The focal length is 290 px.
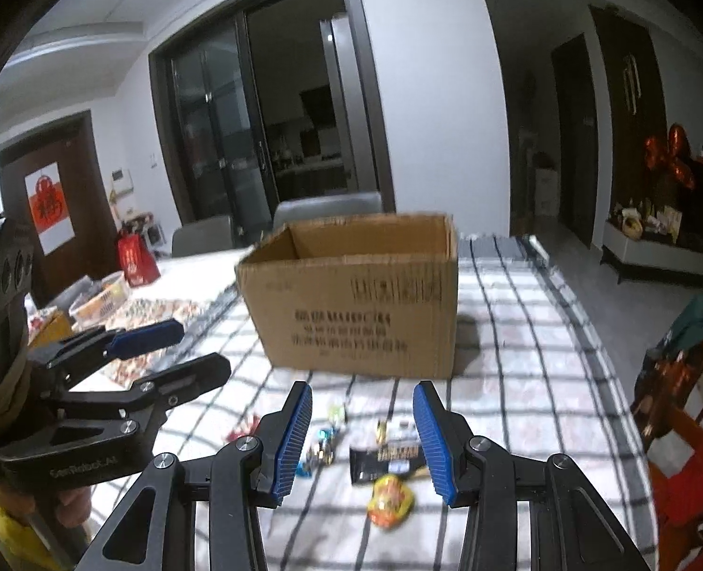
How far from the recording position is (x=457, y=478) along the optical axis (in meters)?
0.062

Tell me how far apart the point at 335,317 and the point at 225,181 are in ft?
6.026

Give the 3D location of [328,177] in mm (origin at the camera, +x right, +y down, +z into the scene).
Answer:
(-296, -1350, 3461)

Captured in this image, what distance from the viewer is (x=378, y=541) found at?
0.162m

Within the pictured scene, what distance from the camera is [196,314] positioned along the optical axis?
554 mm

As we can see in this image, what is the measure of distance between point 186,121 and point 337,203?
1.668m

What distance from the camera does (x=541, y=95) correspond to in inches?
89.26

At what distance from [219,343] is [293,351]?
18.8 centimetres

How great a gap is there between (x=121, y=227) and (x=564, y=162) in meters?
4.366

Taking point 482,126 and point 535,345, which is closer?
point 535,345

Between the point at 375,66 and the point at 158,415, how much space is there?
150.8 cm

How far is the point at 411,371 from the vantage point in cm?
30.3

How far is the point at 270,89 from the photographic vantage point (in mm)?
3134

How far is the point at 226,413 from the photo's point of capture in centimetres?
30.8

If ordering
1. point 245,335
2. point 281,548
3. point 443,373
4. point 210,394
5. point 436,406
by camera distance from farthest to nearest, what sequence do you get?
point 245,335 > point 210,394 > point 443,373 > point 281,548 > point 436,406

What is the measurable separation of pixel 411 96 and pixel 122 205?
226.5cm

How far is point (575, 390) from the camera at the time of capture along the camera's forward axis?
0.781 feet

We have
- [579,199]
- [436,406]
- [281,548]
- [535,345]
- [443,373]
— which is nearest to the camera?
[436,406]

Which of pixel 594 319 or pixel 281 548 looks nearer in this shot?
pixel 281 548

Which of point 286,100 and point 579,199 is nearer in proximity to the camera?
point 579,199

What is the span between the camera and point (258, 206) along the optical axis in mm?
1809

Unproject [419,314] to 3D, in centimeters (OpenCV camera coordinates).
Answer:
(6.2, 2.6, 26.2)

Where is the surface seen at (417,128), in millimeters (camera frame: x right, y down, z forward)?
(302, -750, 1214)
